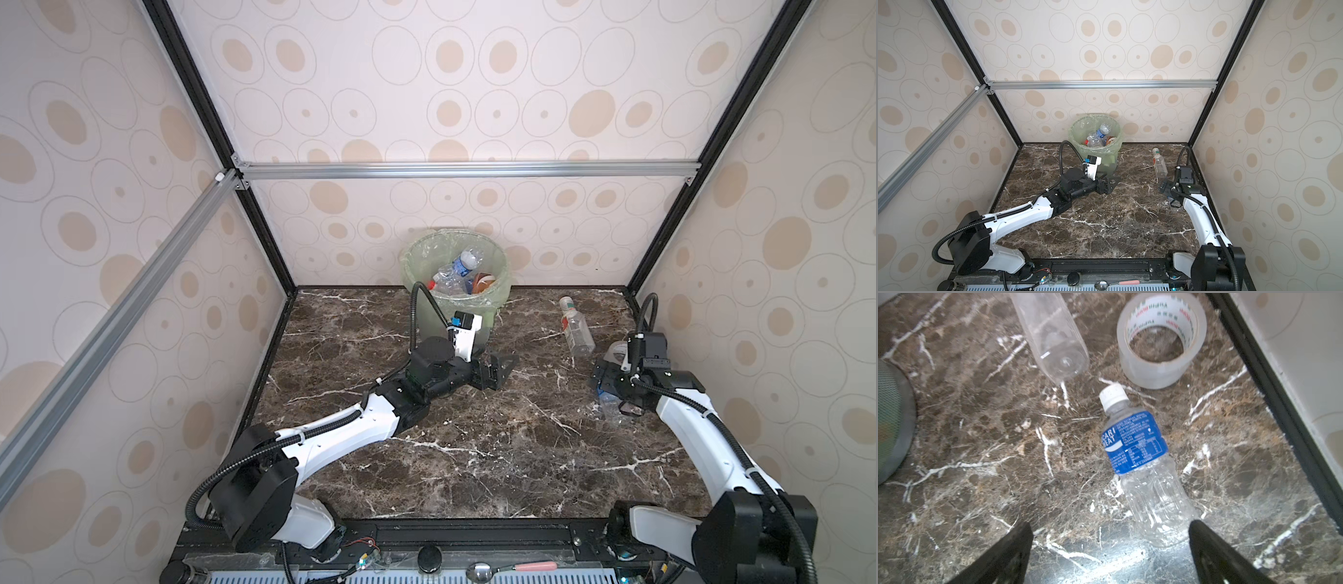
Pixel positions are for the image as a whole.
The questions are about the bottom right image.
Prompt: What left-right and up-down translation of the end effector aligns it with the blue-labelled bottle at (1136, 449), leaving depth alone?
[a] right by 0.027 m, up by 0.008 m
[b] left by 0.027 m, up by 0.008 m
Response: [a] right by 0.027 m, up by 0.008 m

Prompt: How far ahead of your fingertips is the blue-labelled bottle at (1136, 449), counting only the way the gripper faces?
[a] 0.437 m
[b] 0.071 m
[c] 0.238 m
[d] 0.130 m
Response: [b] 0.071 m

